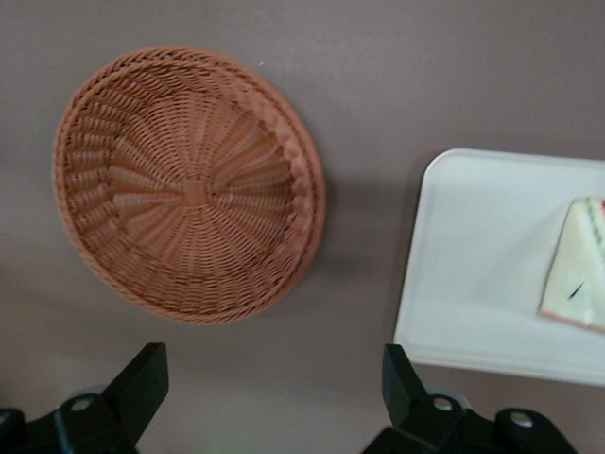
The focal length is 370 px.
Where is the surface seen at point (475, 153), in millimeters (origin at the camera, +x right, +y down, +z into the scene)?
(182, -84, 390)

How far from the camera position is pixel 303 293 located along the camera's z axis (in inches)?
18.19

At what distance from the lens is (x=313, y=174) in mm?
359

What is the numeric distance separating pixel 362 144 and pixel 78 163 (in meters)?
0.309

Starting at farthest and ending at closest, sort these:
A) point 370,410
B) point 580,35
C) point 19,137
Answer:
point 370,410 → point 19,137 → point 580,35

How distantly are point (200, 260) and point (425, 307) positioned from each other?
28.2 centimetres

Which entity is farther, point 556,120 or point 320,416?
point 320,416

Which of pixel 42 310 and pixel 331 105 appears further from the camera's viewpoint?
pixel 42 310

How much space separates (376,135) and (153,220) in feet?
0.914

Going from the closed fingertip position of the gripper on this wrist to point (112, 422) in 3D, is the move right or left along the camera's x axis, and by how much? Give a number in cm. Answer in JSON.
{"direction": "left", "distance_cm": 3.9}

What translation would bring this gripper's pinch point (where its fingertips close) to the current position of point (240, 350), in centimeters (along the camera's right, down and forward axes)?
(-7.5, 10.9, 33.4)

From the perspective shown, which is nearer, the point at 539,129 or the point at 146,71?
the point at 146,71

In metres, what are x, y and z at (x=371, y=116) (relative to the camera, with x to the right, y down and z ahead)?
(0.071, -0.123, 0.391)

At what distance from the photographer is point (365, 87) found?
38.3 centimetres

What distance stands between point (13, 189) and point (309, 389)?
46.3cm

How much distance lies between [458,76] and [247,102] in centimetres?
21.8

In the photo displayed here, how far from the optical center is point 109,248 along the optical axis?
432 millimetres

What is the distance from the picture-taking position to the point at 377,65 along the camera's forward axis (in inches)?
14.81

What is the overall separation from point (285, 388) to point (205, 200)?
0.282 metres

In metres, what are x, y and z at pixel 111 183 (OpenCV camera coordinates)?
(-0.228, -0.057, 0.429)

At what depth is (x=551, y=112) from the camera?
37.4cm

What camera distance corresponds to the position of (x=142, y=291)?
0.433m

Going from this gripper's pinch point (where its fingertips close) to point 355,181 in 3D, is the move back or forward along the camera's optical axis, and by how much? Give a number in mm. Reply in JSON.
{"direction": "forward", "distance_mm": 250}

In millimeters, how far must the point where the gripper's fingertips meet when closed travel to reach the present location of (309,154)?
228

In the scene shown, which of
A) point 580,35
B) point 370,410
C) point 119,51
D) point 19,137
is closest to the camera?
point 580,35

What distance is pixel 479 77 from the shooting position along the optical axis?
14.59 inches

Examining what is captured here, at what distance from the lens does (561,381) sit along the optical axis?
1.524ft
